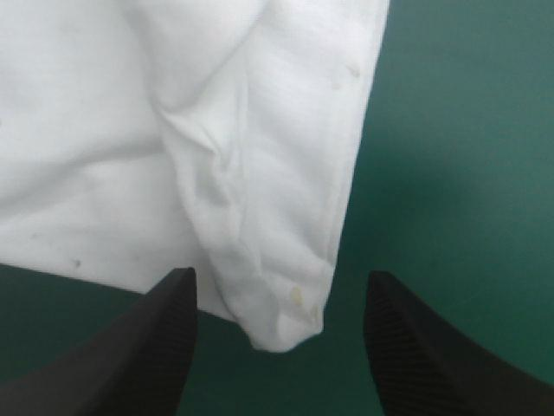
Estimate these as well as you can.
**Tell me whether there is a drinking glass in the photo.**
No, there is no drinking glass in the photo.

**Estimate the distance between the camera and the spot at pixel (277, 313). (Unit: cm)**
14 cm.

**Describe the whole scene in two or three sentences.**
A piece of white cloth with a raised fold running through it lies on a dark green surface. Two dark gripper fingers reach in from the bottom of the view, on either side of the cloth's lower corner.

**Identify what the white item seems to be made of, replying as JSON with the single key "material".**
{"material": "fabric"}

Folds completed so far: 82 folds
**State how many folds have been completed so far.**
82 folds have been completed so far.

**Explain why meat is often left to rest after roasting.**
Resting lets the juices settle back through the meat, so less runs out when it is cut.

